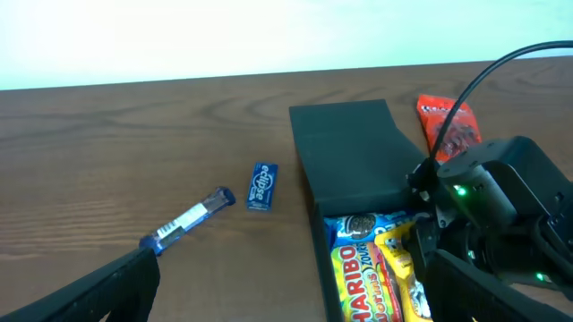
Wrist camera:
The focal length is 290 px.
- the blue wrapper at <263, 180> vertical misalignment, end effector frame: down by 15.9 cm
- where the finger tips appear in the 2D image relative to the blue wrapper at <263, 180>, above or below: below
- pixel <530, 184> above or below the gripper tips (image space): above
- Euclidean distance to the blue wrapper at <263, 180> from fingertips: 37.1 cm
